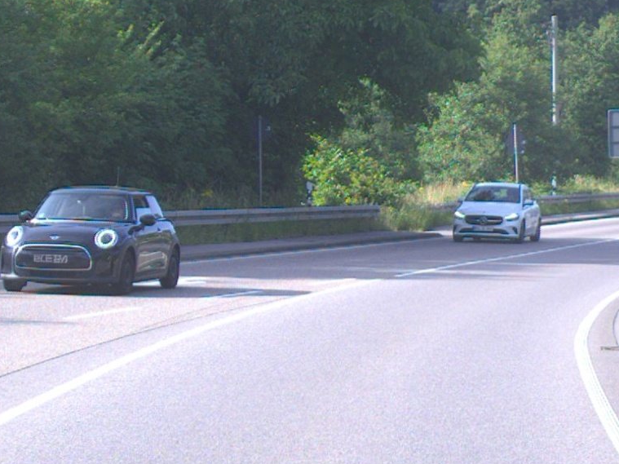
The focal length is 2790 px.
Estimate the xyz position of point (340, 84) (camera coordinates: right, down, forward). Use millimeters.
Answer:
(764, -3602, 68501)

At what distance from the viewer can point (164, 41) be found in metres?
55.7

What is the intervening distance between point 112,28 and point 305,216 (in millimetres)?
12848

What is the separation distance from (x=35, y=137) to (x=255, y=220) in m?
11.2

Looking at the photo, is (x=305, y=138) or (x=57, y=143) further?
(x=305, y=138)

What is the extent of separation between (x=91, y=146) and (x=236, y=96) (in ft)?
36.3

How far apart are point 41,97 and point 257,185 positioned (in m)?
17.9

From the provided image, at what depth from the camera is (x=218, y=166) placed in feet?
207

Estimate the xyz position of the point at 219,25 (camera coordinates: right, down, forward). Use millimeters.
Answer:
(-2073, -4753, 64782)

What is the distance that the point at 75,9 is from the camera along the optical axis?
5321cm

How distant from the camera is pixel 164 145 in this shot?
2295 inches

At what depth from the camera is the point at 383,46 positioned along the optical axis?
73.4 metres

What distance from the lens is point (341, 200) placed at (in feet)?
229

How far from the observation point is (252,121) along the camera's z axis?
6804 centimetres

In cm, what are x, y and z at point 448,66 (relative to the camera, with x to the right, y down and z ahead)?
(339, -402, 6849)

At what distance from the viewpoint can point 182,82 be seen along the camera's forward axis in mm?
58453

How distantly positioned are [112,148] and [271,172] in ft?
36.3

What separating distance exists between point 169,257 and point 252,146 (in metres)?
26.4

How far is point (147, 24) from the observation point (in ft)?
197
